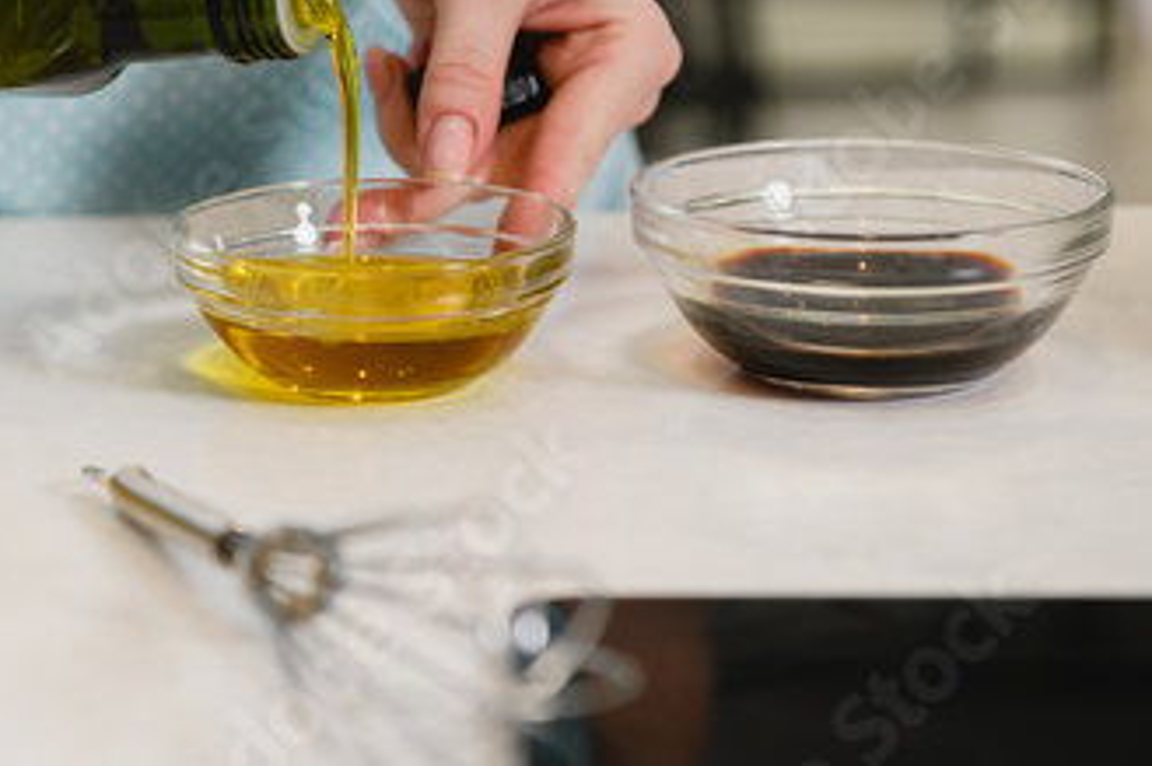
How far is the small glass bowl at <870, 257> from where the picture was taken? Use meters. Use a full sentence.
From the lens, the small glass bowl at <870, 257> is about 0.715 m away.

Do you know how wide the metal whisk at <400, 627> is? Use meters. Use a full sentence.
A grasp on the metal whisk at <400, 627> requires a jaw opening of about 0.048 m.

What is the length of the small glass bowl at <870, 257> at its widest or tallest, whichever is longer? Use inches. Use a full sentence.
Based on the photo, the length of the small glass bowl at <870, 257> is estimated at 4.1 in.

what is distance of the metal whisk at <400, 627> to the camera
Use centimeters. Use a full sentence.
The distance from the camera to the metal whisk at <400, 627> is 59.0 cm.

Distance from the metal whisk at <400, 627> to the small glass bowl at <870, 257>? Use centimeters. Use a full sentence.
From the small glass bowl at <870, 257> to the metal whisk at <400, 627> it is 18.3 cm.

